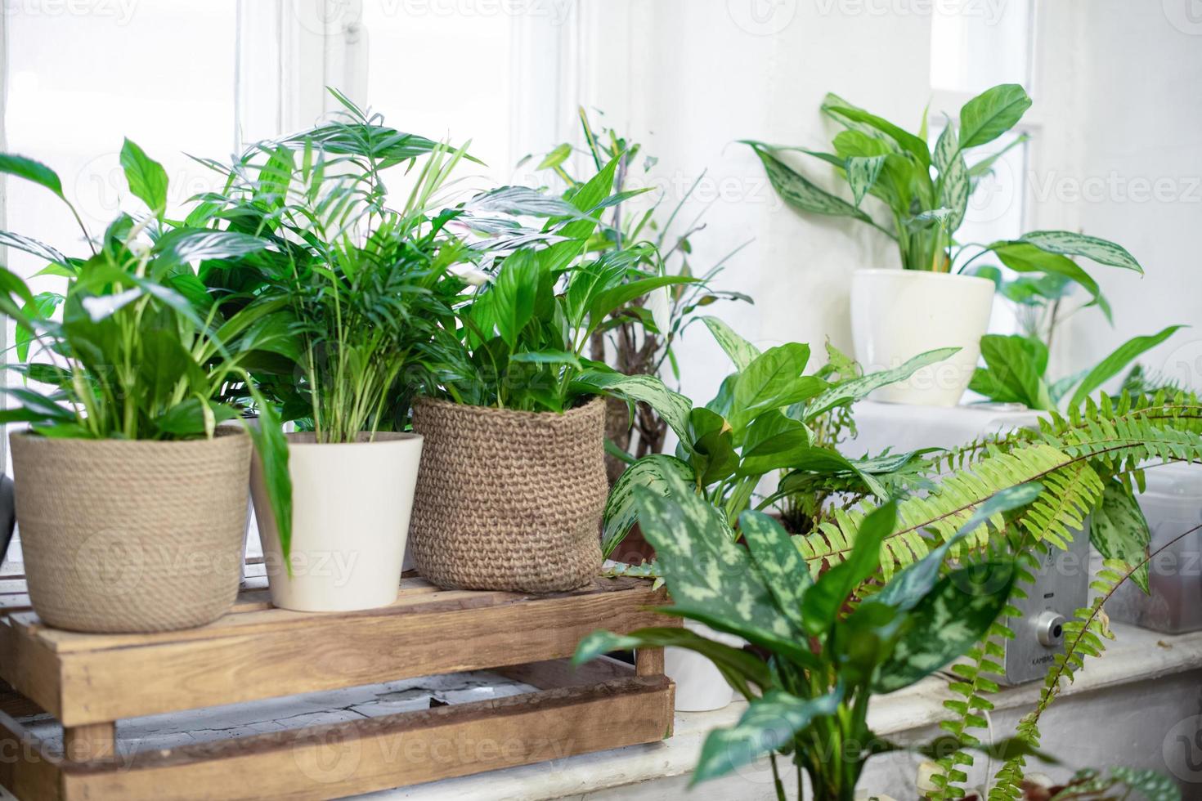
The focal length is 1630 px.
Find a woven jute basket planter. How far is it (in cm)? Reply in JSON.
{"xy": [131, 530], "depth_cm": 118.0}
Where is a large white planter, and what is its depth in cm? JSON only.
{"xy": [342, 521], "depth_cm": 128.0}
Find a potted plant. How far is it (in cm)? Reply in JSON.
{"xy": [343, 343], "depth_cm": 129.3}
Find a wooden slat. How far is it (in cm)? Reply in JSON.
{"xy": [317, 650], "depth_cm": 125.9}
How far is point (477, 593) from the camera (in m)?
1.374
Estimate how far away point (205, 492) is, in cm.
120.5
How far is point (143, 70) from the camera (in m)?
1.718
